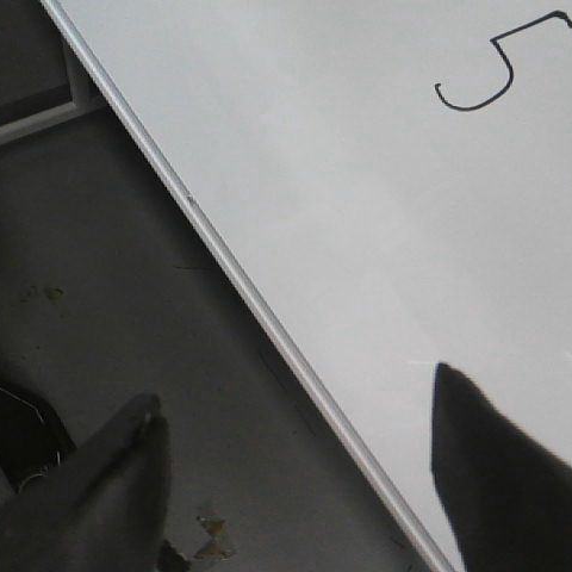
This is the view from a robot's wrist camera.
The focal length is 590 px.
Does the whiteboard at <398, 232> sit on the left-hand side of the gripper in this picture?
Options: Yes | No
No
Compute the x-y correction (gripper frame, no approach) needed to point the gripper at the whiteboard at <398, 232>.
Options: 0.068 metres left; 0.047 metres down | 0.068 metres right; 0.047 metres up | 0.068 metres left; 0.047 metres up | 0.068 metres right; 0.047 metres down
0.068 metres right; 0.047 metres down
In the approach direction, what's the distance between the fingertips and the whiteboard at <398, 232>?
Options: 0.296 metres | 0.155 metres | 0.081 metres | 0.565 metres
0.296 metres
